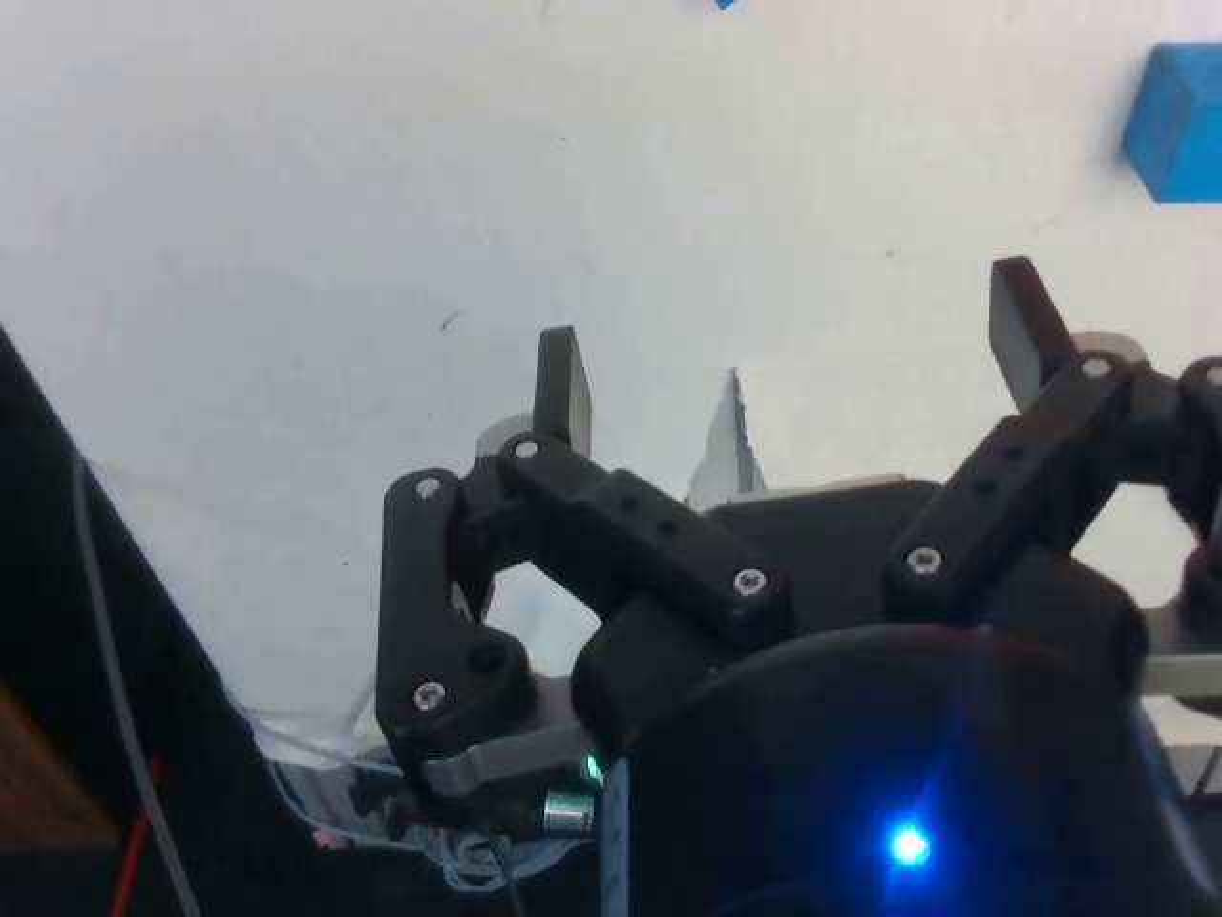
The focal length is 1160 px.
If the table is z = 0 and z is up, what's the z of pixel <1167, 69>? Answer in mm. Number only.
16
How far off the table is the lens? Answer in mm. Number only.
476
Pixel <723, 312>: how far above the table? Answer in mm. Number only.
0
